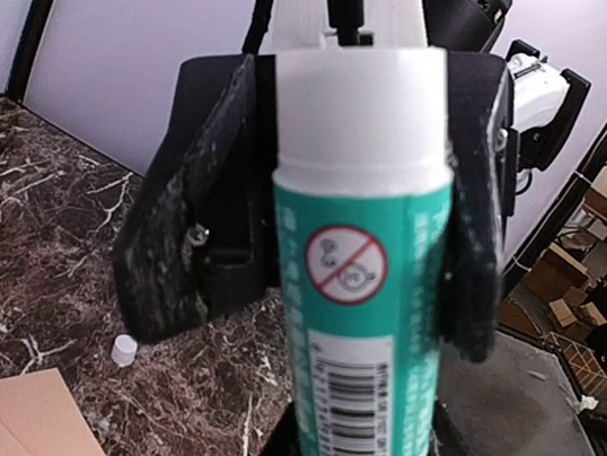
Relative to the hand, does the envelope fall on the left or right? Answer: Left.
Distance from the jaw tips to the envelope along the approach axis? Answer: 8.8 cm.
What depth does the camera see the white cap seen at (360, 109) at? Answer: 4.9 cm.
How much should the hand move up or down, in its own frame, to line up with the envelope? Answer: Down: 20.7 cm.
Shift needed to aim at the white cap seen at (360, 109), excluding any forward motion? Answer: Left: 0.2 cm, then up: 7.4 cm.
